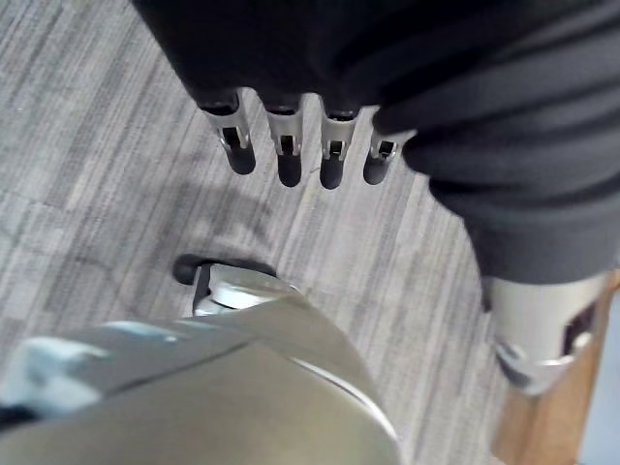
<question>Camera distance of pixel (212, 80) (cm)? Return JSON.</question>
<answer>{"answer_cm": 8.8}</answer>
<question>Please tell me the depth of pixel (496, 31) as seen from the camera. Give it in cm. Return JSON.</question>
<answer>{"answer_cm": 4.8}</answer>
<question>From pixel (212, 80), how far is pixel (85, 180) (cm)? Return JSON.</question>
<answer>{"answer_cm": 58.7}</answer>
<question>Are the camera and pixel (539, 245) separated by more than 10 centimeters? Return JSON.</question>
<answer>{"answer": false}</answer>
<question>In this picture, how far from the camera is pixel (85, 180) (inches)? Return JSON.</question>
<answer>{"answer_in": 21.0}</answer>
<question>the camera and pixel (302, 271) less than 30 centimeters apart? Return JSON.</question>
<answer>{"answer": false}</answer>
